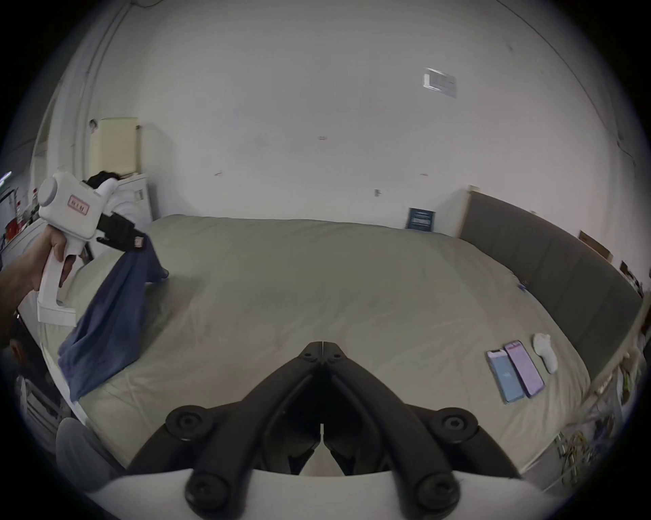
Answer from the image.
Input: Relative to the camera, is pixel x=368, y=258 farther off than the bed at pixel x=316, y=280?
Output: yes
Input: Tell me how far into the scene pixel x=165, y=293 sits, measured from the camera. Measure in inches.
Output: 16.1 in
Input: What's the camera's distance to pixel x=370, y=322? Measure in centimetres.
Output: 40.4 cm
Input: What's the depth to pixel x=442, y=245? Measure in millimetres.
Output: 842 mm
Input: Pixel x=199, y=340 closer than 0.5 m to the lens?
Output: yes
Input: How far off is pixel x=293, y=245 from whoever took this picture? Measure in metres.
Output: 0.724 m
